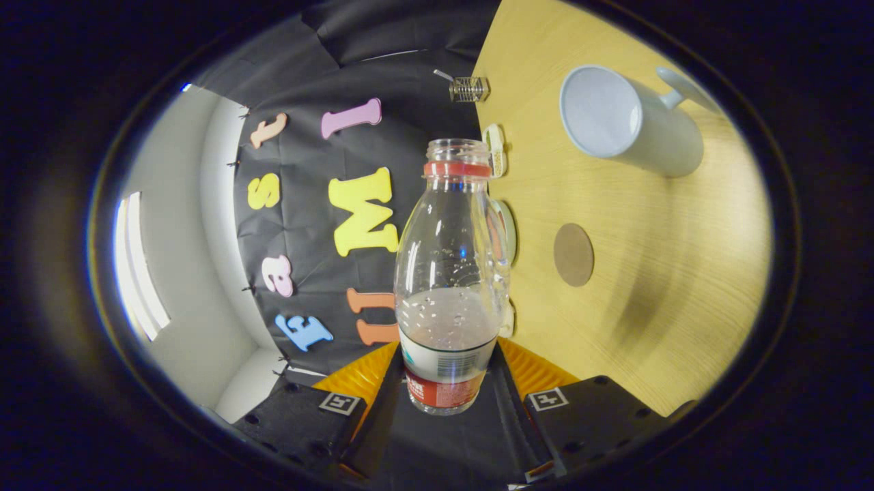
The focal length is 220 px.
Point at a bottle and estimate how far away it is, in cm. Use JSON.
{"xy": [453, 260], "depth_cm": 9.1}
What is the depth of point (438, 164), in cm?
8.8
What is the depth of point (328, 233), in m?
0.850
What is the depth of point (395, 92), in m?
0.680
